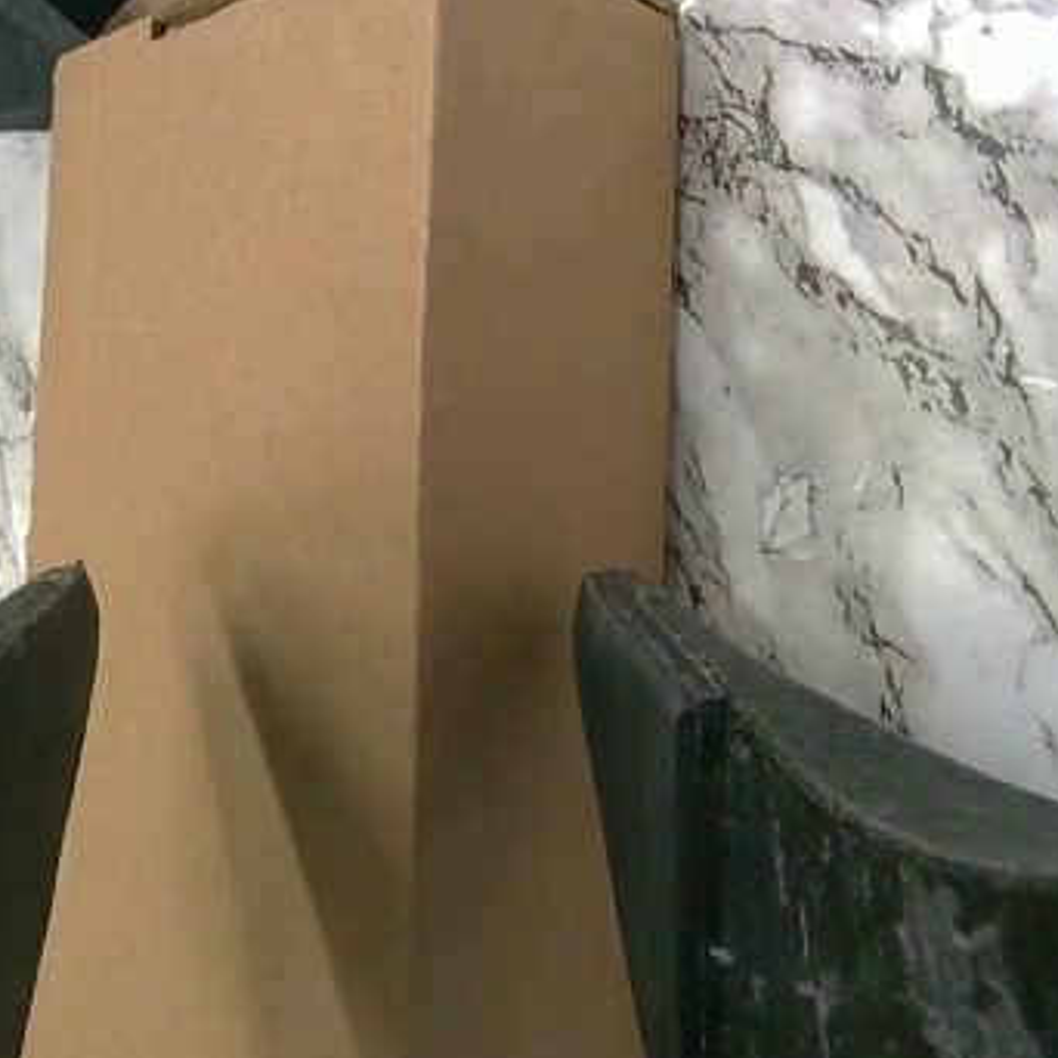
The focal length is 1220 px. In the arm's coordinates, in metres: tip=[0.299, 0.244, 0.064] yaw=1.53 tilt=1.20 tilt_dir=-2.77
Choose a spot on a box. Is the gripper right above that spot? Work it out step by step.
Box: pixel (360, 344)
Where the gripper would land: (333, 591)
Gap right in the image ≈ 0.009 m
Gap up in the image ≈ 0.028 m
Image right, in the arm's axes = (cos(yaw), sin(yaw)) = (cos(1.53), sin(1.53)) = (0.041, 0.999)
Image up, in the arm's axes = (-sin(yaw), cos(yaw)) = (-0.999, 0.041)
Move = gap right * image right + gap up * image up = 0.009 * (0.041, 0.999) + 0.028 * (-0.999, 0.041) = (-0.028, 0.010) m
Target = tip + move = (0.299, 0.244) + (-0.028, 0.010) = (0.271, 0.254) m
Length of the move = sqrt((-0.028)^2 + 0.010^2) = 0.030 m
Lined up (within 0.02 m)? 0.030 >= 0.02, so no
